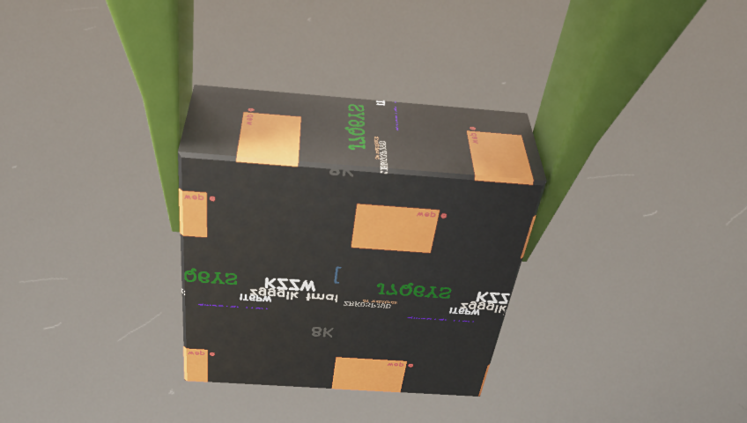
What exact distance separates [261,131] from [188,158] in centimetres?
1.8

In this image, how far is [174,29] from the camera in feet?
0.548

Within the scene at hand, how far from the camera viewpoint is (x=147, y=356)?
0.491 meters

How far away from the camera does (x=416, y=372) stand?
0.231 m

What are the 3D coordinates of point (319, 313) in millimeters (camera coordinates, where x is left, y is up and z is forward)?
(13, -25, 216)

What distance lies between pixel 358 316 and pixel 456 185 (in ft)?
0.152

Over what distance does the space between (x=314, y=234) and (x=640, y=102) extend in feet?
1.617

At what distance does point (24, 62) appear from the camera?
0.755m

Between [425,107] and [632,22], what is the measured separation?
0.057 m

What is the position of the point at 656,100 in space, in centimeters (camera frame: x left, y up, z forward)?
(-20.6, 8.1, 63.9)

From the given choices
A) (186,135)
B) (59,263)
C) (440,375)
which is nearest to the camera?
(186,135)

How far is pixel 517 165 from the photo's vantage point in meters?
0.195

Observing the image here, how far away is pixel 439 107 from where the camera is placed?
210 mm

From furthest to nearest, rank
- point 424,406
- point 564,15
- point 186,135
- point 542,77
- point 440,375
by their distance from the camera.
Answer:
point 564,15
point 542,77
point 424,406
point 440,375
point 186,135

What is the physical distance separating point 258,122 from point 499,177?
0.180ft

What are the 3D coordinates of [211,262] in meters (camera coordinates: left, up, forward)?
(0.038, -0.012, 0.204)

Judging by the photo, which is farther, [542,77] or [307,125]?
[542,77]

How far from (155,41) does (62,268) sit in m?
0.419

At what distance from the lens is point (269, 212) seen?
19.5cm

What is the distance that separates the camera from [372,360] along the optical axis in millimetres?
228

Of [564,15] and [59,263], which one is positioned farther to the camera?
[564,15]

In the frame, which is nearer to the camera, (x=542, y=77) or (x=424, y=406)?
(x=424, y=406)

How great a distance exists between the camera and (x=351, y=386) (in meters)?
0.234
